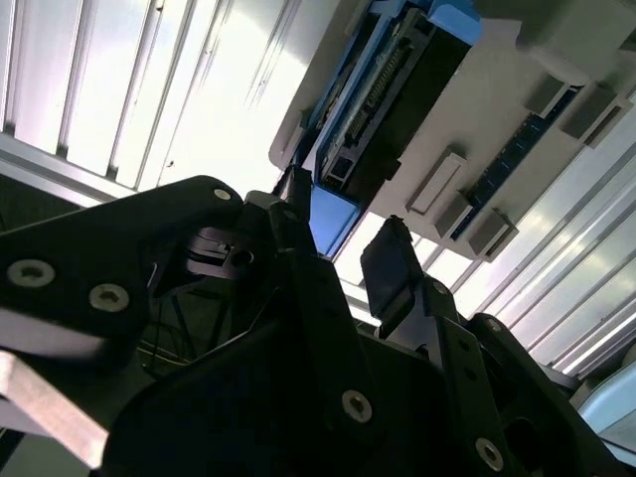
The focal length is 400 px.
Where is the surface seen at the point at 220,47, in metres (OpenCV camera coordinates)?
(-0.066, -0.131, 0.271)

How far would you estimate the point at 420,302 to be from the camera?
0.369 feet

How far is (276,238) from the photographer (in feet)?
0.333

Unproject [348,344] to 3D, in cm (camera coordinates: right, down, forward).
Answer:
(0.6, 2.0, 7.5)

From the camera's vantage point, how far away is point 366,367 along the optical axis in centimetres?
7.2

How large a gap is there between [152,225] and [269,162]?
0.775 ft

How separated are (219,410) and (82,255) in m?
0.036

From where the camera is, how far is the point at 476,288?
377mm

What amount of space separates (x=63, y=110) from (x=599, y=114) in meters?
0.383

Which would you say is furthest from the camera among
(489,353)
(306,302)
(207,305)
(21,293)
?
(207,305)

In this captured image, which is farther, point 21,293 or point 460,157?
point 460,157

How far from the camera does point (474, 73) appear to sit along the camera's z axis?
0.268 metres

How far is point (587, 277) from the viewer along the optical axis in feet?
1.208

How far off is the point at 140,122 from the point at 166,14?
0.080 m

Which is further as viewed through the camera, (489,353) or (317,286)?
(489,353)

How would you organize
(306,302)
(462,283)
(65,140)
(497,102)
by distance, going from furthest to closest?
(462,283) → (65,140) → (497,102) → (306,302)

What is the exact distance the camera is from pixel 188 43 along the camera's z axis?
0.271 metres

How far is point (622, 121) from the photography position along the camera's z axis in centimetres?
29.4

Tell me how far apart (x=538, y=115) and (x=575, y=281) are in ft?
0.612

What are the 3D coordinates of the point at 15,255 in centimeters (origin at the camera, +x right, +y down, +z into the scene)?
(-4.9, 0.3, 6.4)

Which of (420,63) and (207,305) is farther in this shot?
(207,305)

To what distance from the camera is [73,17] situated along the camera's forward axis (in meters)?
0.263
